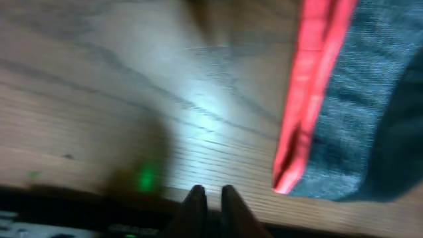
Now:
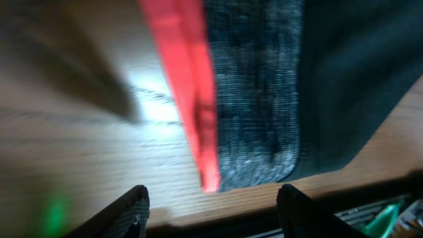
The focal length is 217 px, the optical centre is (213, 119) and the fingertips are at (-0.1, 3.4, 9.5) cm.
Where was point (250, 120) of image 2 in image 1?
[333, 149]
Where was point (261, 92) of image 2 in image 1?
[348, 133]
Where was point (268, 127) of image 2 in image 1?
[345, 157]
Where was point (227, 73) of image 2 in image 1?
[328, 116]
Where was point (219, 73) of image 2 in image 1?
[322, 114]
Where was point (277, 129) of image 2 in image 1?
[351, 160]
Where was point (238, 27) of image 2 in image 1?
[346, 92]
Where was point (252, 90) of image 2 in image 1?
[341, 130]
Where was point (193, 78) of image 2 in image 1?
[302, 113]
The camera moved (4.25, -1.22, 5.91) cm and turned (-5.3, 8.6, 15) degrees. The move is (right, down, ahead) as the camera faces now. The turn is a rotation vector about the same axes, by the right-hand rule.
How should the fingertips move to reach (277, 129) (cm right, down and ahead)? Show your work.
In image 1: (351, 160)
Lens distortion: small, but the point shifts too little to triangulate reliably
Depth ≈ 12.2 cm
Right of the camera = (x - centre x) × depth / focal length = (277 - 213) × 12.2 / 217 = 3.6 cm
Down from the camera = (y - centre y) × depth / focal length = (129 - 119) × 12.2 / 217 = 0.6 cm
Offset = (right, down, depth) - fingertips = (3.6, 0.6, 12.2) - (-0.1, 3.4, 9.5) = (3.7, -2.8, 2.7) cm
Between the fingers? no
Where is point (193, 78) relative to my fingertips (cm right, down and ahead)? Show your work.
In image 1: (302, 113)
Lens distortion: small
With the camera's turn undone = (302, 113) rotated by (5.3, -8.6, -15) degrees = (260, 76)
Disparity in x = 260 - 193 = 67 px
Pixels from centre = 260 - 213 = 47 px
Depth = (focal length × move right - pixels from centre × move ahead) / disparity = (217 × 4.25 - 47 × 5.91) / 67 = (922.25 - 277.77) / 67 = 644.48 / 67 = 9.6 cm
Right of the camera = (x - centre x) × depth / focal length = (193 - 213) × 9.6 / 217 = -0.9 cm
Down from the camera = (y - centre y) × depth / focal length = (78 - 119) × 9.6 / 217 = -1.8 cm
Offset = (right, down, depth) - fingertips = (-0.9, -1.8, 9.6) - (-0.1, 3.4, 9.5) = (-0.8, -5.2, 0.1) cm
Between the fingers? no
